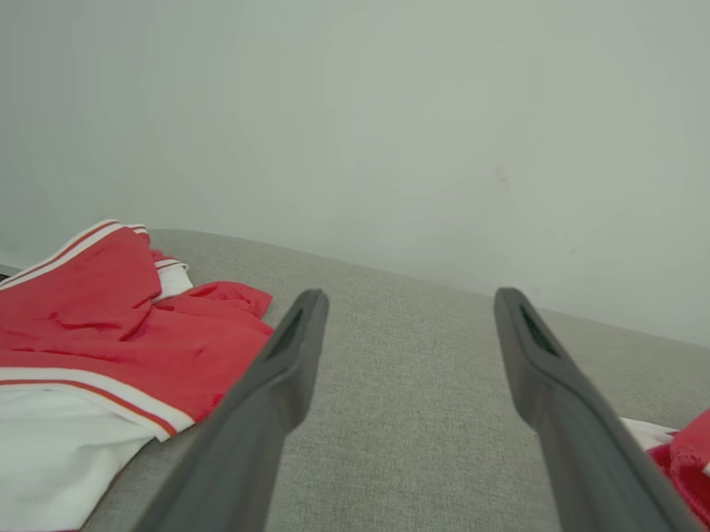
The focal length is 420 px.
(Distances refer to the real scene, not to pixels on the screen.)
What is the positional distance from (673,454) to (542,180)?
488 mm

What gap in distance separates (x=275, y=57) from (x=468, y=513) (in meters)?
0.57

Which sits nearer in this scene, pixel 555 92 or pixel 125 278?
pixel 125 278

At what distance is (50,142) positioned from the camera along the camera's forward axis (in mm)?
656

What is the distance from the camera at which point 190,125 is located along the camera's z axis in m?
0.62

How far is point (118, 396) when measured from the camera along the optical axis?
210 mm

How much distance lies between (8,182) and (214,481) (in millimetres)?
838

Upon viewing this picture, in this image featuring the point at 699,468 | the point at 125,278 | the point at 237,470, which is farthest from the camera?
the point at 125,278

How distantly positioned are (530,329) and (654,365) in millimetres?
377

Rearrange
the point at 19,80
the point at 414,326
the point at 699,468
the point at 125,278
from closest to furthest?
1. the point at 699,468
2. the point at 125,278
3. the point at 414,326
4. the point at 19,80

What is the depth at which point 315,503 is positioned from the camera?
20.0cm

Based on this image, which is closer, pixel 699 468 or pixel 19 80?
pixel 699 468

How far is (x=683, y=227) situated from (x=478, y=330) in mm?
515

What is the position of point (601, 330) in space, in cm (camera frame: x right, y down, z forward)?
(25.3, 6.8, 41.5)

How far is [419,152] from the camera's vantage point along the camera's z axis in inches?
23.99

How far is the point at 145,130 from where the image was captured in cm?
63.5

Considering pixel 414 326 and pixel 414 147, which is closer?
pixel 414 326

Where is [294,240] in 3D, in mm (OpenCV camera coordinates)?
(-97, -40, 693)

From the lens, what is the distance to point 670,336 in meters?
0.72

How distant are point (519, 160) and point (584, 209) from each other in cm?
13.8

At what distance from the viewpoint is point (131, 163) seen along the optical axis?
66.2 centimetres

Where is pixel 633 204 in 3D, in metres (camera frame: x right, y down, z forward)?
(0.434, -0.094, 0.613)

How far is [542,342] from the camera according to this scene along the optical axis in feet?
0.27
